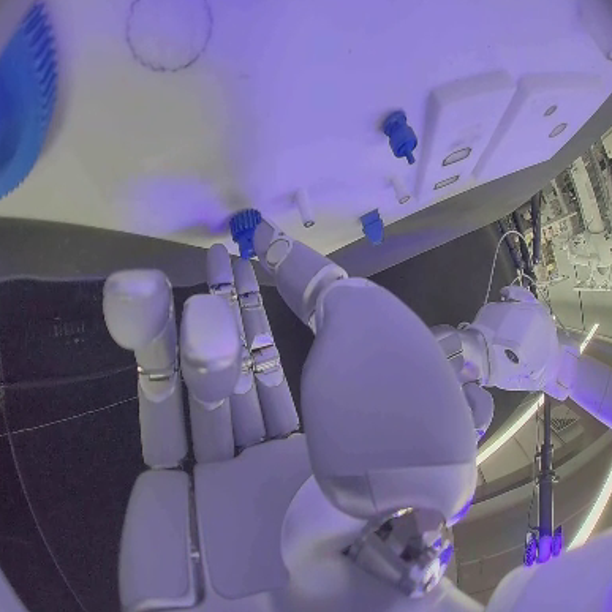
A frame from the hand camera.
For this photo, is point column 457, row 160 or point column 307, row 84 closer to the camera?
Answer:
point column 307, row 84
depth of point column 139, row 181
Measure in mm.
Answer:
71
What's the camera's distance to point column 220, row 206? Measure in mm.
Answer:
114
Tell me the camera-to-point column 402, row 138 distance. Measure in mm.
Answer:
87
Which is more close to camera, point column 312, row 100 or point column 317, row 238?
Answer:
point column 312, row 100
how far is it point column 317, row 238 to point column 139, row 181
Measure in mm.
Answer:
165
